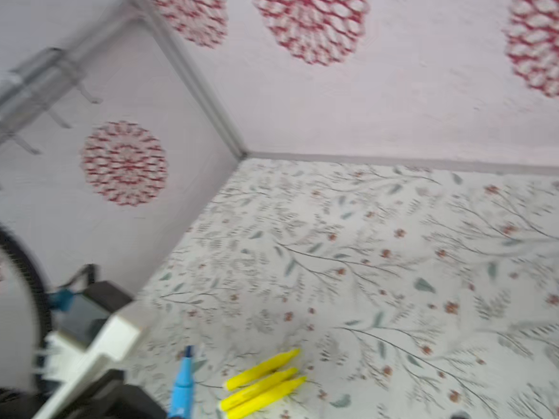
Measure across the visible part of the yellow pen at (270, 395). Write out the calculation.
Physical span: about 11.8 cm
Edge pixels: (227, 418), (305, 378)
Span in the image = sqrt((305 - 227)^2 + (418 - 378)^2) = 88 px
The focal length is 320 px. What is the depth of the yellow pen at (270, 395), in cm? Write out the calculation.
Depth = focal length * physical span / span in the image = 320 * 11.8 / 88 = 42.9 cm
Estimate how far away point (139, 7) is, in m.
0.652
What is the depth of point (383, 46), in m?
0.492
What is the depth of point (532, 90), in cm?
43.4
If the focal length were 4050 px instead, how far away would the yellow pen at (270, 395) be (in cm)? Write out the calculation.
Depth = focal length * physical span / span in the image = 4050 * 11.8 / 88 = 543.1 cm
